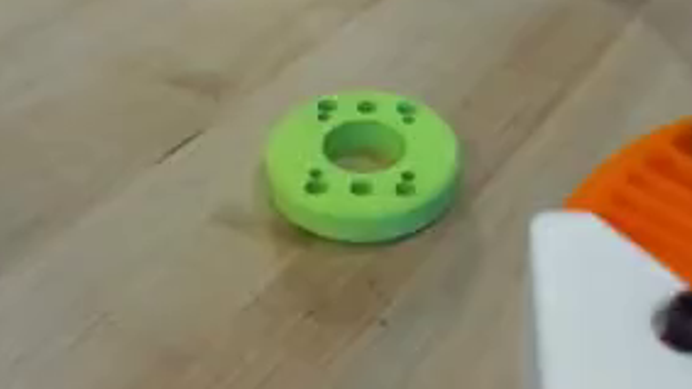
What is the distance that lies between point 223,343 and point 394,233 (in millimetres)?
84

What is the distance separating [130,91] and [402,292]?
192mm

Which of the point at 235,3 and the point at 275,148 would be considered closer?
the point at 275,148

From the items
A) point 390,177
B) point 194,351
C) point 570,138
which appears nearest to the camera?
point 194,351

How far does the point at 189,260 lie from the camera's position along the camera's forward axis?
392 millimetres

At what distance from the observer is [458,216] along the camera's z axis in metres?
0.406

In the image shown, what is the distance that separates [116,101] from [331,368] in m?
0.200

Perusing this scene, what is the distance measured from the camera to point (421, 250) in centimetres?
39.2

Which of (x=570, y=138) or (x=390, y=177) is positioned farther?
(x=570, y=138)

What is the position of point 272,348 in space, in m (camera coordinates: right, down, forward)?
(-0.027, 0.058, 0.356)

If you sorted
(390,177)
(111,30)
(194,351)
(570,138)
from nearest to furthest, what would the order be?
1. (194,351)
2. (390,177)
3. (570,138)
4. (111,30)

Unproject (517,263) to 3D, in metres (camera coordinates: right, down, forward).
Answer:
(0.075, 0.030, 0.385)

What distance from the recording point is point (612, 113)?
46.1cm

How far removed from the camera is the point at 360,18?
52.8 cm

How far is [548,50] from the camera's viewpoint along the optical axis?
0.504 m

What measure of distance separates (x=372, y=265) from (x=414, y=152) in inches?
2.28

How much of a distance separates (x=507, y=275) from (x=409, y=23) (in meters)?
0.203

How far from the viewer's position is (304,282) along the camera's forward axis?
381mm

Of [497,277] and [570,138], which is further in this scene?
[570,138]

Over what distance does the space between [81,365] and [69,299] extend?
34 millimetres

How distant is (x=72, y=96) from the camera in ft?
1.561

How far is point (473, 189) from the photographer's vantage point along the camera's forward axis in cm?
42.0

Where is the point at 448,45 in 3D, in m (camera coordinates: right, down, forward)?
(0.059, -0.086, 0.509)
